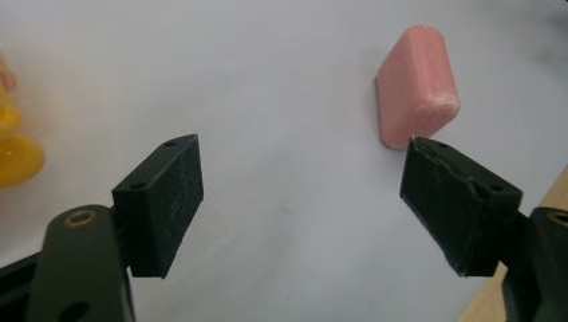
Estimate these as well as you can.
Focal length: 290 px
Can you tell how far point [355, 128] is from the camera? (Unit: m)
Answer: Along the camera's viewing axis, point [355, 128] is 0.220 m out.
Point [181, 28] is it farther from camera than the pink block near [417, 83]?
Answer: yes
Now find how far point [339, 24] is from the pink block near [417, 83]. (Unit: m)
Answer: The segment joining the pink block near [417, 83] and point [339, 24] has a length of 0.123 m.
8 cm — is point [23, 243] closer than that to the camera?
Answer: no
